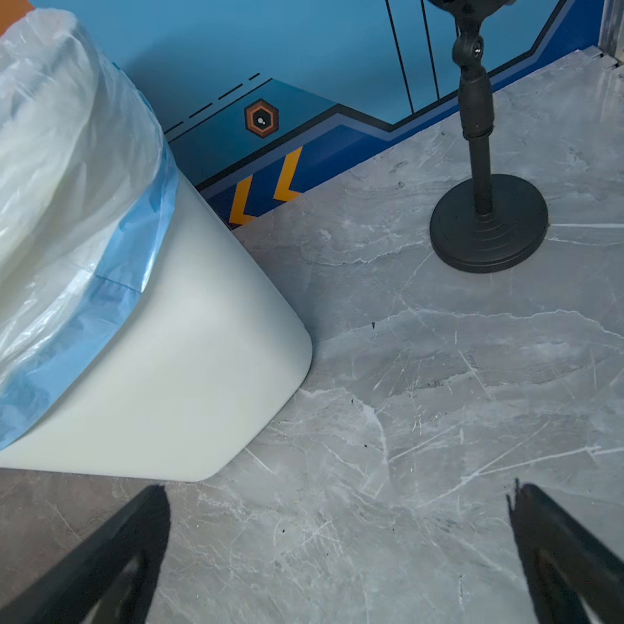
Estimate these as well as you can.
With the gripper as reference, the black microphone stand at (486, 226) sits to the right.
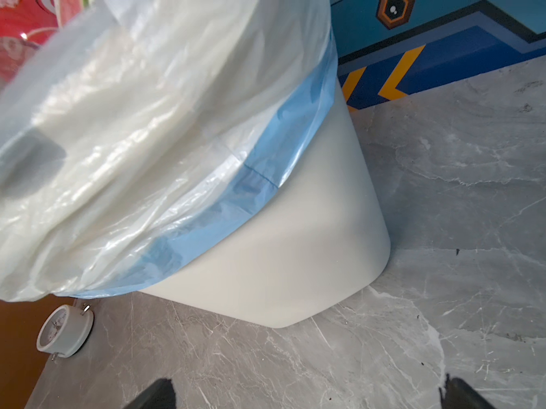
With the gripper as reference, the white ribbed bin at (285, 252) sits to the left.
